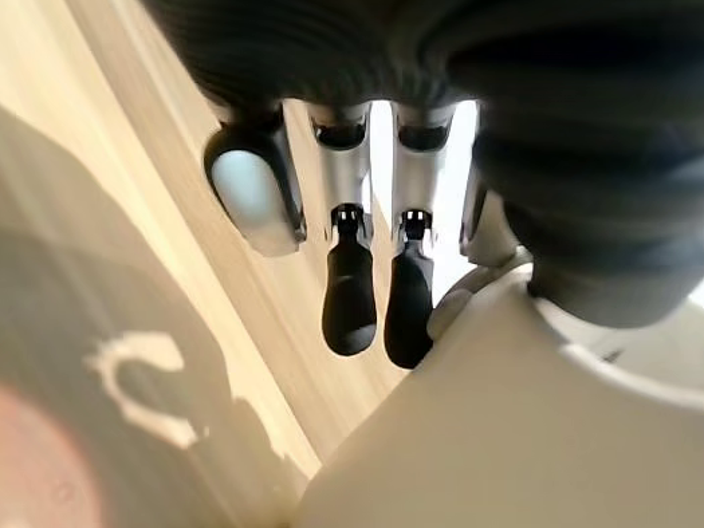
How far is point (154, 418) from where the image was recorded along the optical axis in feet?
0.363

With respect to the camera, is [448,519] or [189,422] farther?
[189,422]

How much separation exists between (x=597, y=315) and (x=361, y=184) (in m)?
0.082

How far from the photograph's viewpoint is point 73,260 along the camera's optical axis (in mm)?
104

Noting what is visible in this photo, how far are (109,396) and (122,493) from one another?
0.079ft

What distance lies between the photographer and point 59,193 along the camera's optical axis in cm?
10.7

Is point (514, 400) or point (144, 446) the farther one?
point (144, 446)

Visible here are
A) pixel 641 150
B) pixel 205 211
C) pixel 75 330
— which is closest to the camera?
pixel 641 150

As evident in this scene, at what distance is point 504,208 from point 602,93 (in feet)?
0.080

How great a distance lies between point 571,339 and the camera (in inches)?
2.77

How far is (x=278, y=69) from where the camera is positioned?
72 millimetres

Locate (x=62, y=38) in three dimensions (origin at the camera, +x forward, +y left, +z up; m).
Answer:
(0.119, 0.078, 0.061)

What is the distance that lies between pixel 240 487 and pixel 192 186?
0.103 meters

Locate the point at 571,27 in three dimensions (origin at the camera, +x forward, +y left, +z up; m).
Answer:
(0.047, -0.025, 0.026)

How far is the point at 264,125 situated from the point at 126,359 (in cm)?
7.1

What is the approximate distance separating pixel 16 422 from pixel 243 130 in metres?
0.077

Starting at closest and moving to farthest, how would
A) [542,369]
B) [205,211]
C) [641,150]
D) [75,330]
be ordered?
[641,150] → [542,369] → [75,330] → [205,211]

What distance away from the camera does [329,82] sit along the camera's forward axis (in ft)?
0.240

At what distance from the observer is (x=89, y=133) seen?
0.119 metres

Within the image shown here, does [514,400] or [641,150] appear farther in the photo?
[514,400]

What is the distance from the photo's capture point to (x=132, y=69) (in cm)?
13.7

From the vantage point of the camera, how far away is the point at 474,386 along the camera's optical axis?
3.25 inches

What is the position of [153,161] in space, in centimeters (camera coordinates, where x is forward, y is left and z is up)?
(13.4, 6.2, 3.2)
